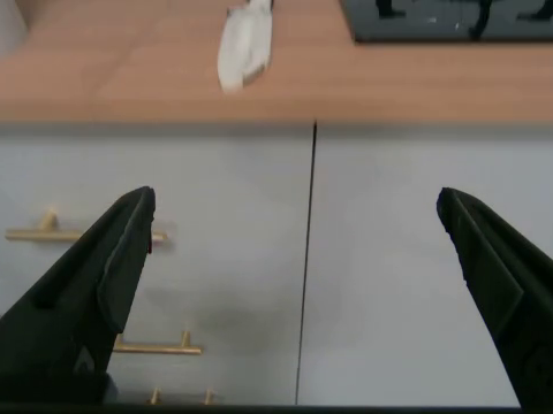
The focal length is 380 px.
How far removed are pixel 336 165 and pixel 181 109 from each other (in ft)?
0.460

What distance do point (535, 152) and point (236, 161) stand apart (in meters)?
0.249

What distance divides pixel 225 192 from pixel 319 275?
178 millimetres

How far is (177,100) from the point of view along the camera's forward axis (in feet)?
0.841

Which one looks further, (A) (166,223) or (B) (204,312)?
(B) (204,312)

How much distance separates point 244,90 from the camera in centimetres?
26.1

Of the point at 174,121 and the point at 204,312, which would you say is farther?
the point at 204,312

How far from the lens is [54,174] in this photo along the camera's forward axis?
1.093ft

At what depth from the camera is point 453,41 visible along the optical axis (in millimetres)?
303

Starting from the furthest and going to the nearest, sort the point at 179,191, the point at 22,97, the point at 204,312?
the point at 204,312 > the point at 179,191 > the point at 22,97

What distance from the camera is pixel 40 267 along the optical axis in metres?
0.445

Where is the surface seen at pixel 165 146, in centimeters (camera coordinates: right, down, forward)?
(-9.2, -5.0, 31.1)

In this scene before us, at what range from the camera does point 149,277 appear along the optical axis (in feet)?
1.514

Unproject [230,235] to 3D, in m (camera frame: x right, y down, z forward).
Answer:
(-0.049, 0.030, 0.403)

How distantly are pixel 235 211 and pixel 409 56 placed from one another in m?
0.204

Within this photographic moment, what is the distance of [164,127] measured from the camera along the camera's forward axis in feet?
0.971

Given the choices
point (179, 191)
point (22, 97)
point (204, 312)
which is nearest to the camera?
point (22, 97)

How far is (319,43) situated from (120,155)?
0.618ft

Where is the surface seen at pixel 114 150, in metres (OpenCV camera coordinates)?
(-0.135, -0.048, 0.313)

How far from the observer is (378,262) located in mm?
444

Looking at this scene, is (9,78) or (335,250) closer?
(9,78)

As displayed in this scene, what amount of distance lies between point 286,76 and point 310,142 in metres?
0.061

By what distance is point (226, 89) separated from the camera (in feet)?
0.844
